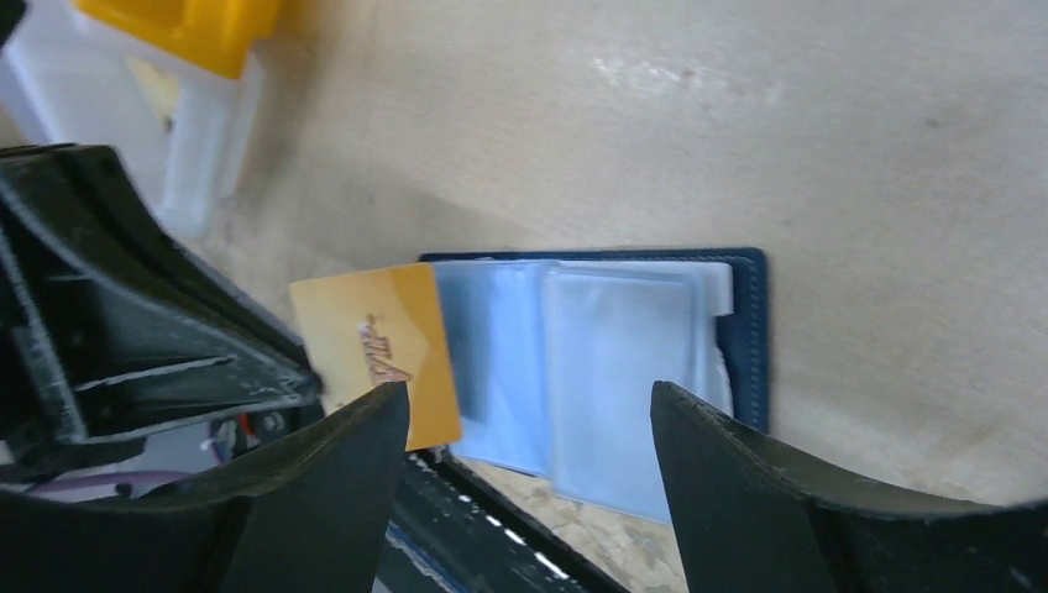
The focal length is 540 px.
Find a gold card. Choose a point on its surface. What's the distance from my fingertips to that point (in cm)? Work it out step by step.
Where the fingertips would meet: at (527, 399), depth ≈ 14.8 cm
Gold card: at (368, 315), depth ≈ 21.0 cm
Forward = object depth - fingertip depth = 21.0 - 14.8 = 6.2 cm
Right of the fingertips ≈ -6.3 cm
Down from the fingertips ≈ -2.2 cm
Straight-line distance = sqrt(forward^2 + right^2 + down^2) = sqrt(6.2^2 + (-6.3)^2 + (-2.2)^2) = 9.1 cm
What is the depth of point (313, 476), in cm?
8.4
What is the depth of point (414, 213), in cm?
26.0
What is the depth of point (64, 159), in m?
0.182
